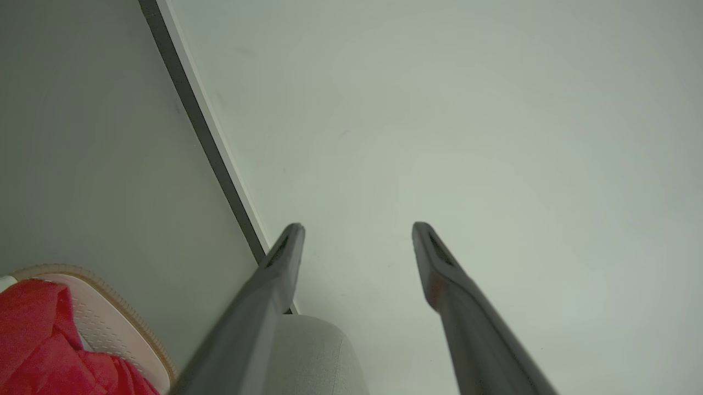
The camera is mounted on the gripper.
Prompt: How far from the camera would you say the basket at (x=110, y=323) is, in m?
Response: 0.334 m

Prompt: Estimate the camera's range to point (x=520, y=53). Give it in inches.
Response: 20.3 in

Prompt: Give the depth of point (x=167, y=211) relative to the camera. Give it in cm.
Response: 57.5 cm

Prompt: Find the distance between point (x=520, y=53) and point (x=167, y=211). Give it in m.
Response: 0.797 m

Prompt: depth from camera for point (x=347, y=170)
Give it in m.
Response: 0.679 m

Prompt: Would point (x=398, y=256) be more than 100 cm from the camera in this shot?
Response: No

